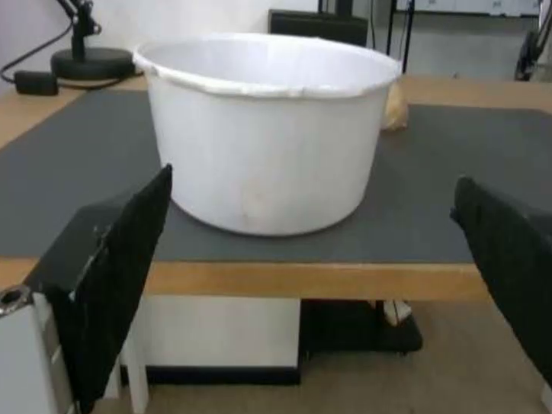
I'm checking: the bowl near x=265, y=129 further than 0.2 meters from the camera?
Yes

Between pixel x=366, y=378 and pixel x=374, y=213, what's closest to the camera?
pixel x=374, y=213

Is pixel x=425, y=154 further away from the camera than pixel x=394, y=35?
No

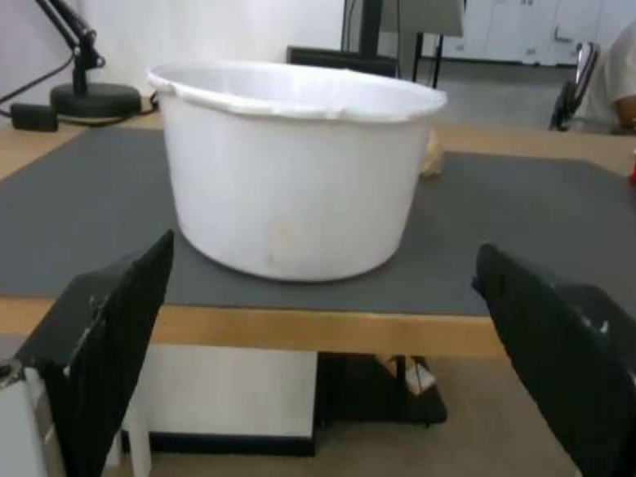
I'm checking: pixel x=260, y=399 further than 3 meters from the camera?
No

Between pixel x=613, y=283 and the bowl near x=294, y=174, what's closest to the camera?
bowl near x=294, y=174

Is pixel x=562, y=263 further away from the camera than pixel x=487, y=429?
No

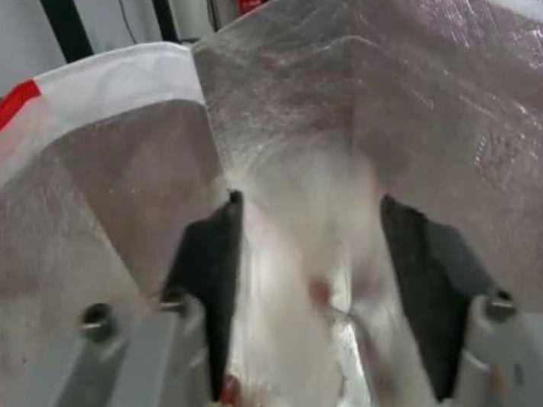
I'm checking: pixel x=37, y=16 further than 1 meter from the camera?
No

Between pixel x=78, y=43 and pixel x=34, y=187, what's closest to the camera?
pixel x=34, y=187

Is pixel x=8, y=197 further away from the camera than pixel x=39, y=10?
No

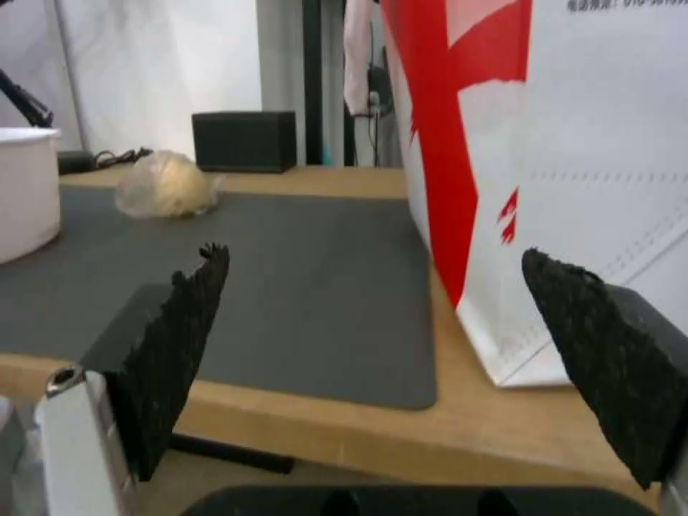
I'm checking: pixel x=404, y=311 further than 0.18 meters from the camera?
Yes

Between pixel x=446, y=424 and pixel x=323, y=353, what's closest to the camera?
pixel x=446, y=424

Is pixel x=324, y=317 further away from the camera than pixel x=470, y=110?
Yes

